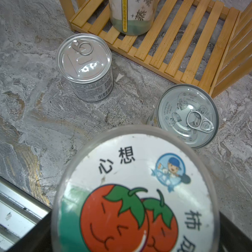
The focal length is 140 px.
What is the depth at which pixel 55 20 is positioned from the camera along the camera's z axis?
0.958 feet

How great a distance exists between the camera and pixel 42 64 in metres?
0.267

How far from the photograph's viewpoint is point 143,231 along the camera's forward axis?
69 mm

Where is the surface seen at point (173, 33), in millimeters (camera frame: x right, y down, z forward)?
(92, -167, 264)

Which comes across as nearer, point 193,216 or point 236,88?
point 193,216

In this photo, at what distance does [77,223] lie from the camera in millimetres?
71

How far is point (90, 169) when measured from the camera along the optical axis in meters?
0.078

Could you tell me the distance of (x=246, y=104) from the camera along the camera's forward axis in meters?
0.256

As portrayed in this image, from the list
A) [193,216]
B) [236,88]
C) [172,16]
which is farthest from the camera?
[172,16]

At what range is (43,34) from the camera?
0.283 meters

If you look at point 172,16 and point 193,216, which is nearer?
point 193,216

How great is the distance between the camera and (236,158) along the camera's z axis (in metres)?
0.232

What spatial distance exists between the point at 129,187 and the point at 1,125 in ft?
0.863

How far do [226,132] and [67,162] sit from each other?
277mm

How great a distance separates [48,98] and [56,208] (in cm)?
21.9

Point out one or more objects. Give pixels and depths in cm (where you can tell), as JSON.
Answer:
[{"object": "barcode-labelled round tin can", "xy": [85, 58], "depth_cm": 20.3}, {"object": "tomato-lidded clear round jar", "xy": [134, 196]}]

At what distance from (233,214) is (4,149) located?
37.2cm

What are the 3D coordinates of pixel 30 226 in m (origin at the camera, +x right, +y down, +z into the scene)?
(-0.132, 0.131, 0.208)
